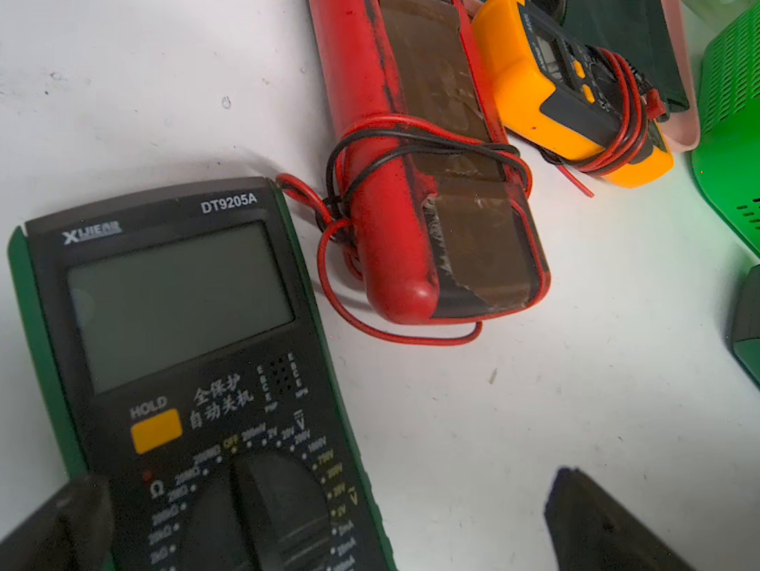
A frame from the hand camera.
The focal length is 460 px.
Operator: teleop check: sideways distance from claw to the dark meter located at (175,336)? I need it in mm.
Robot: left by 47
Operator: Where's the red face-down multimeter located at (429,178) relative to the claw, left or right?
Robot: right
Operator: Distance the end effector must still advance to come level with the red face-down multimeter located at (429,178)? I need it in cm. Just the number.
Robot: 10.3
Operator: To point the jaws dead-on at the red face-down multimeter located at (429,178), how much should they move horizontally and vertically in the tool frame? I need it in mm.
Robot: right by 37, up by 24
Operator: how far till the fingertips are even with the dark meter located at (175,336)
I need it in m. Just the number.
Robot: 0.048
